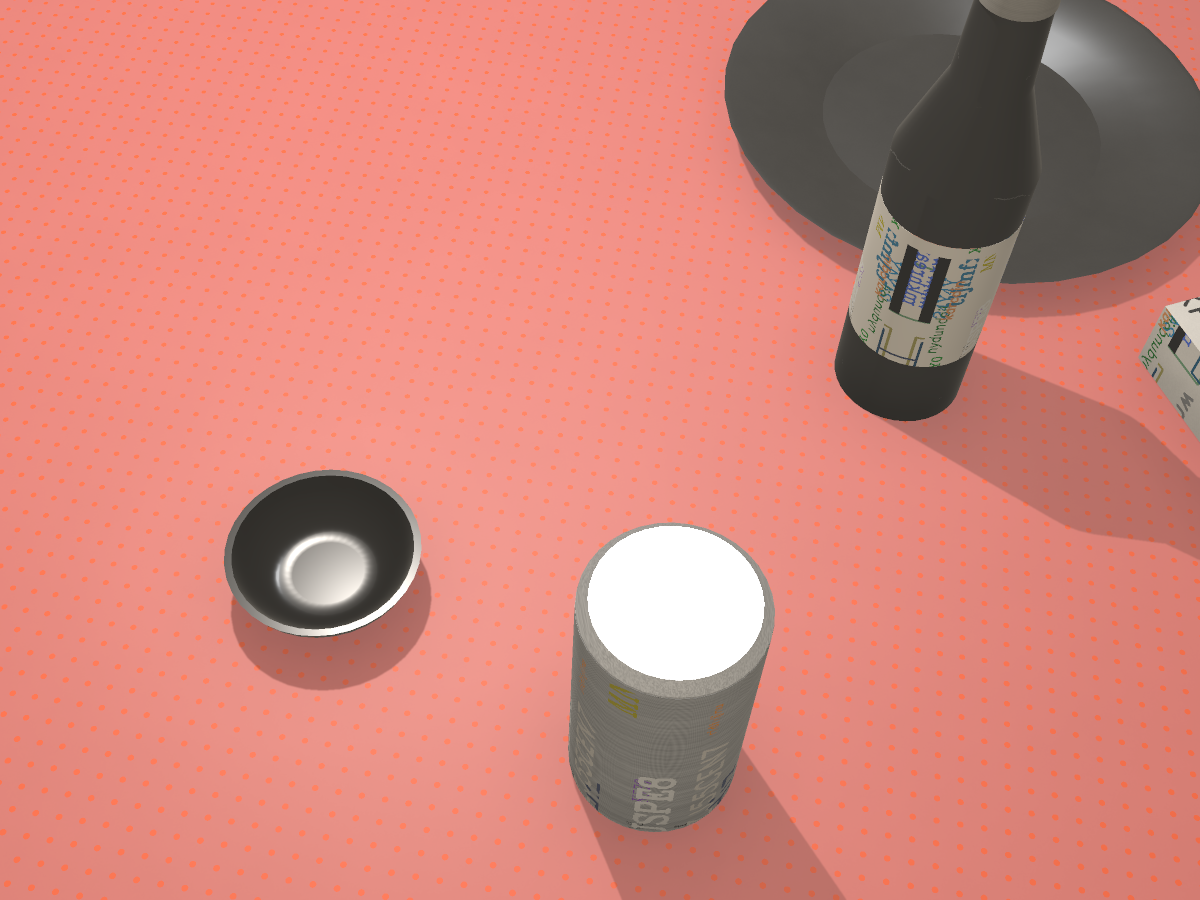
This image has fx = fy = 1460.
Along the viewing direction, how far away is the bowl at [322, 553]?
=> Somewhere near 62.2 cm.
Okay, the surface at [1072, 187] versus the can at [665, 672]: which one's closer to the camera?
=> The can at [665, 672], I think.
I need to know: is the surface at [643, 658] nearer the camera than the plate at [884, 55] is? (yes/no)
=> yes
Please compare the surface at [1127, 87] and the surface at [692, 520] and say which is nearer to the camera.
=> The surface at [692, 520], by the look of it.
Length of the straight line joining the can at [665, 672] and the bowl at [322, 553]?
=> Looks like 21.2 cm.
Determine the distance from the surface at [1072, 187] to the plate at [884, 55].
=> ~13.5 cm
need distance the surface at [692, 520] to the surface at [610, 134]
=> Straight line: 24.9 cm.
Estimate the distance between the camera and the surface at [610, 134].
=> Its depth is about 78.6 cm.
